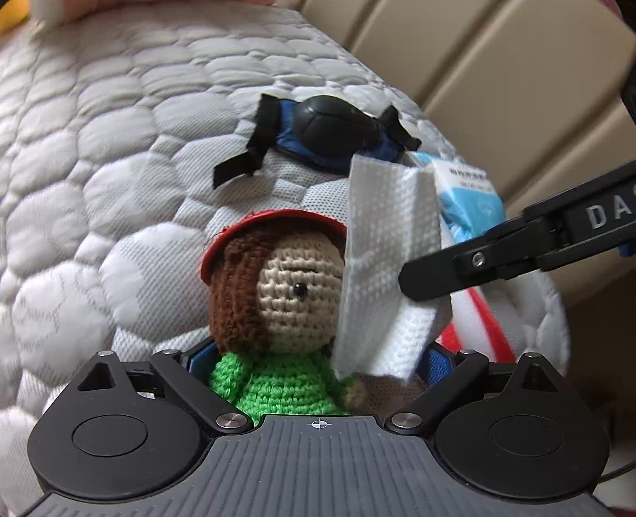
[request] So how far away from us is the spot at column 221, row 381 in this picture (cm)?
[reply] Around 9.7 cm.
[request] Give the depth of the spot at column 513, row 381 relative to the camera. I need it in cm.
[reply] Around 6.9 cm.
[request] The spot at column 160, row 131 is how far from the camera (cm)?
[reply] Around 19.4 cm.
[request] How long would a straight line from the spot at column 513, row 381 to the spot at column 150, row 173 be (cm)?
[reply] Around 22.4 cm.
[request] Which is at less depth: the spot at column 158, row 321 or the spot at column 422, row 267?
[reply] The spot at column 422, row 267.
